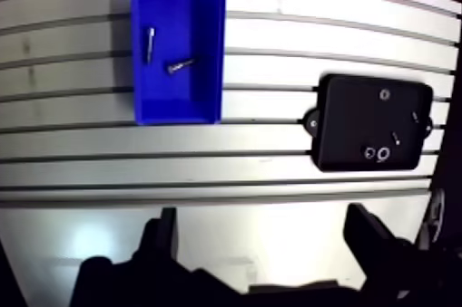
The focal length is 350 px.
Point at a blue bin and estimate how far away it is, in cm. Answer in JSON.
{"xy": [177, 99], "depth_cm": 46.4}
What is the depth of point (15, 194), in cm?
52.1
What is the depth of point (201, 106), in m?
0.455
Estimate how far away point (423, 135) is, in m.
0.494
